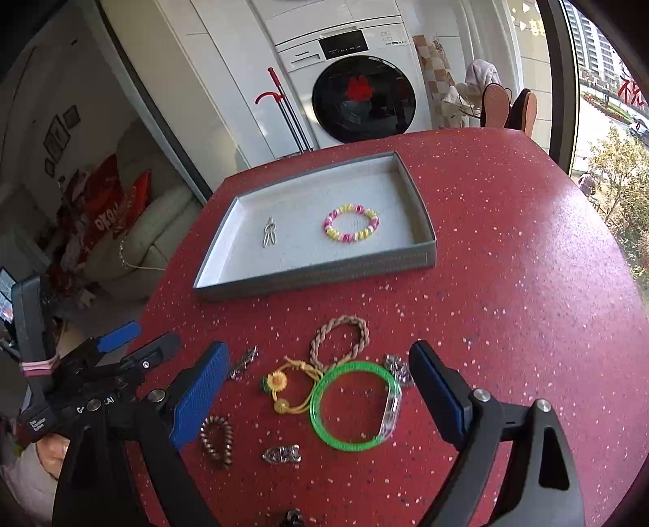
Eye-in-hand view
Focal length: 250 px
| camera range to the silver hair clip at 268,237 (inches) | 14 |
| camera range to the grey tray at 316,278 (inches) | 10 |
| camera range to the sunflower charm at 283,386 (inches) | 8 |
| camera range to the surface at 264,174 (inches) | 21 |
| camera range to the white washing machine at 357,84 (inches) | 35 |
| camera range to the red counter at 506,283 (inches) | 8 |
